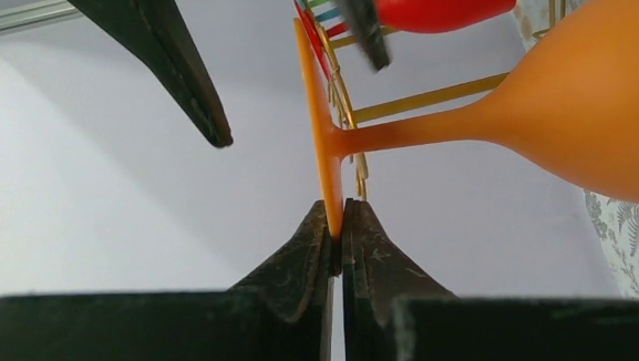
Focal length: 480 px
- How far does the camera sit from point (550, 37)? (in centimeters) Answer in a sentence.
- Point (550, 37) has a depth from the camera of 13.5 centimeters.
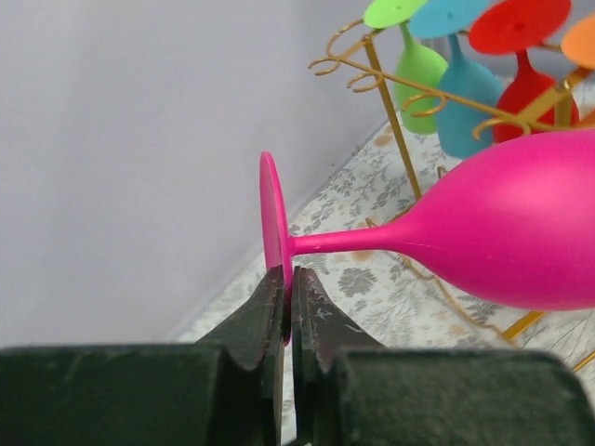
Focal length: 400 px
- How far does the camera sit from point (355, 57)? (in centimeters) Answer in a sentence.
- Point (355, 57) has a depth from the camera of 79.7 centimeters.
